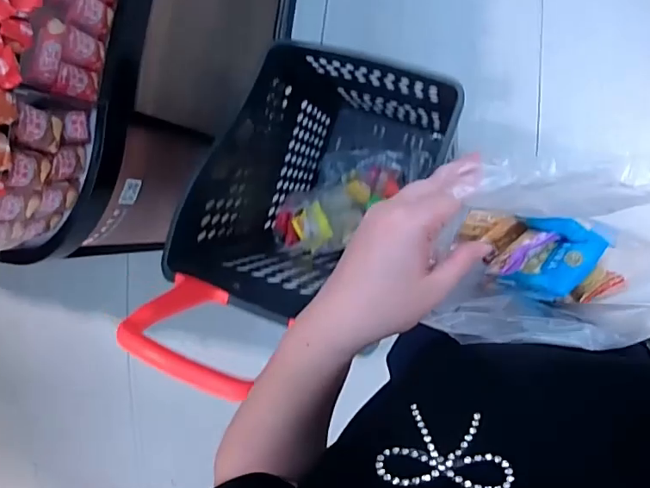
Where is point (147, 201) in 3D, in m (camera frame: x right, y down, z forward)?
(-0.350, -0.082, 0.997)

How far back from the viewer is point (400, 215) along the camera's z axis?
282 millimetres

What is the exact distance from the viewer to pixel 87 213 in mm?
851

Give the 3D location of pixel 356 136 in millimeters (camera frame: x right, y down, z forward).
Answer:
(76, -274, 1340)

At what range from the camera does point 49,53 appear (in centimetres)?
68.7

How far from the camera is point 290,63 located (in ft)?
3.24

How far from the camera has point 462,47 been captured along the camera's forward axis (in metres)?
1.32

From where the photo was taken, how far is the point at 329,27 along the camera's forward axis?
141.3cm

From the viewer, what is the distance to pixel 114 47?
80.3 cm

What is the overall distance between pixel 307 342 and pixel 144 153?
2.582 feet

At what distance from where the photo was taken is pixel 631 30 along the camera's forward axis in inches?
46.40

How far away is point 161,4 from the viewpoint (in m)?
0.92

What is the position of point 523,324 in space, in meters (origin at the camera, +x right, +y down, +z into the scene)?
(0.141, 0.058, 0.356)
